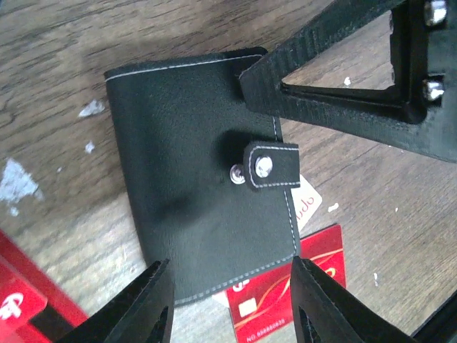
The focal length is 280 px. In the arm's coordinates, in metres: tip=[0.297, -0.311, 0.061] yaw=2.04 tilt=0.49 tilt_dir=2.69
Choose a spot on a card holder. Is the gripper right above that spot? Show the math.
Card holder: pixel (184, 124)
Where the gripper would land: (203, 241)
Offset right in the image: about -0.007 m
Offset up in the image: about 0.052 m
Image right, in the arm's axes = (cos(yaw), sin(yaw)) = (cos(2.04), sin(2.04)) = (-0.452, 0.892)
Image up, in the arm's axes = (-sin(yaw), cos(yaw)) = (-0.892, -0.452)
Move = offset right * image right + offset up * image up = -0.007 * (-0.452, 0.892) + 0.052 * (-0.892, -0.452) = (-0.043, -0.030) m
Goal = tip + move = (0.297, -0.311) + (-0.043, -0.030) = (0.254, -0.341) m
Length of the move = sqrt((-0.043)^2 + (-0.030)^2) = 0.052 m
Lined up (within 0.02 m)? 0.052 >= 0.02, so no
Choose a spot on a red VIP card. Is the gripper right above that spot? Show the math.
Red VIP card: pixel (259, 300)
Where the gripper would land: (203, 241)
Offset right in the image: about 0.041 m
Offset up in the image: about -0.052 m
Image right, in the arm's axes = (cos(yaw), sin(yaw)) = (cos(2.04), sin(2.04)) = (-0.452, 0.892)
Image up, in the arm's axes = (-sin(yaw), cos(yaw)) = (-0.892, -0.452)
Move = offset right * image right + offset up * image up = 0.041 * (-0.452, 0.892) + (-0.052) * (-0.892, -0.452) = (0.028, 0.060) m
Goal = tip + move = (0.297, -0.311) + (0.028, 0.060) = (0.325, -0.251) m
Length of the move = sqrt(0.028^2 + 0.060^2) = 0.066 m
Lined up (within 0.02 m)? 0.066 >= 0.02, so no
